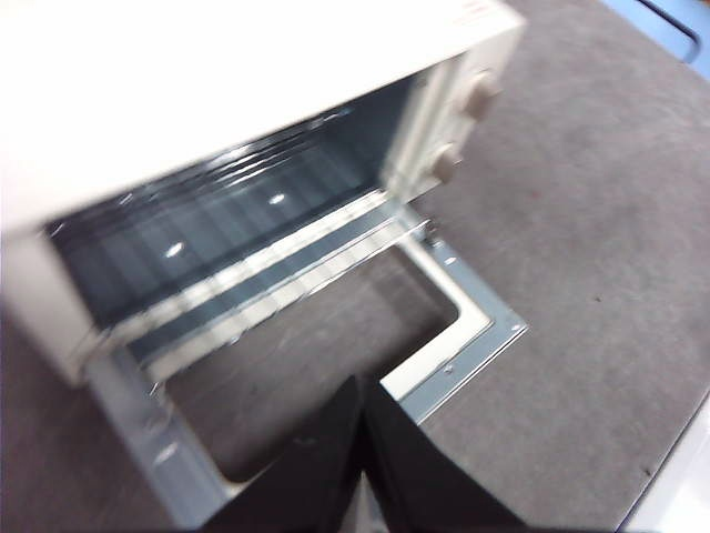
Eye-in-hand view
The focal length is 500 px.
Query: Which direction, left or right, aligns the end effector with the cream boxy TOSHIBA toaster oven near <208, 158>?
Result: left
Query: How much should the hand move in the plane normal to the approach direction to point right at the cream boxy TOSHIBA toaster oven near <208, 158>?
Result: left by 7.5 centimetres; up by 3.5 centimetres
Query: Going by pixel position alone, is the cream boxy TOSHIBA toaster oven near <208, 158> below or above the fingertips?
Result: above
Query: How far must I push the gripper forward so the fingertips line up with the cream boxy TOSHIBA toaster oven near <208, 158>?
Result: about 13.7 centimetres
